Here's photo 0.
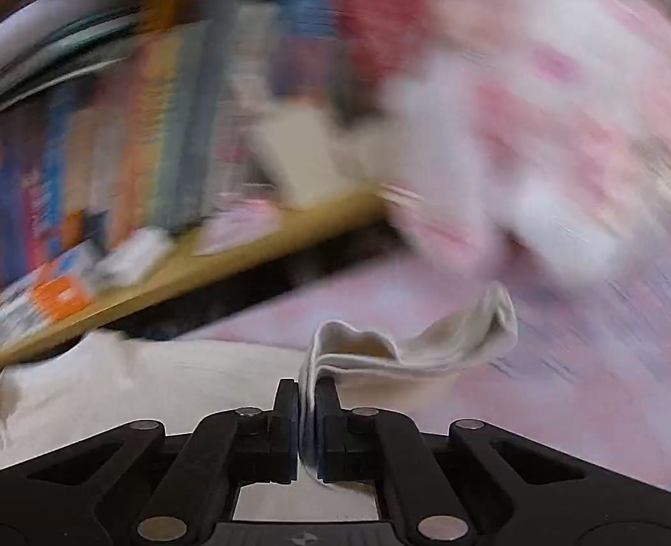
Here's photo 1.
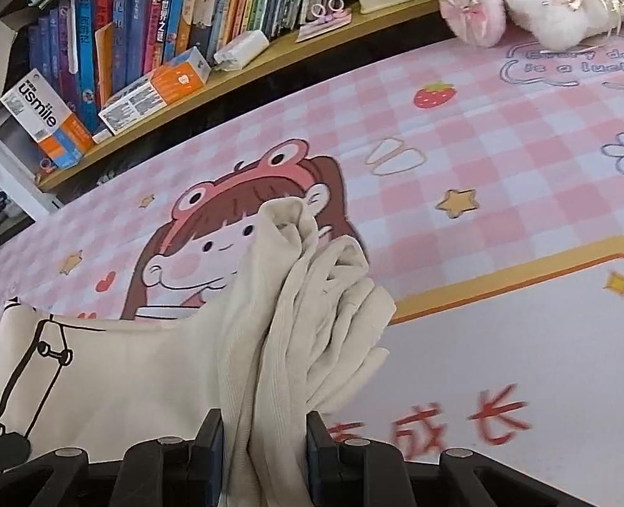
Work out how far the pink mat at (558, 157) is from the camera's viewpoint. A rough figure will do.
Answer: Approximately 10 inches
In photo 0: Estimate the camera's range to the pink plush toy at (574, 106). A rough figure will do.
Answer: Approximately 8 inches
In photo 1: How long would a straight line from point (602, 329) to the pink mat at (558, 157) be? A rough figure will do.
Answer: Approximately 5 inches
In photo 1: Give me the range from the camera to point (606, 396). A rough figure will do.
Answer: Approximately 6 inches
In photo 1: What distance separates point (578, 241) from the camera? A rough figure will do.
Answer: Approximately 9 inches
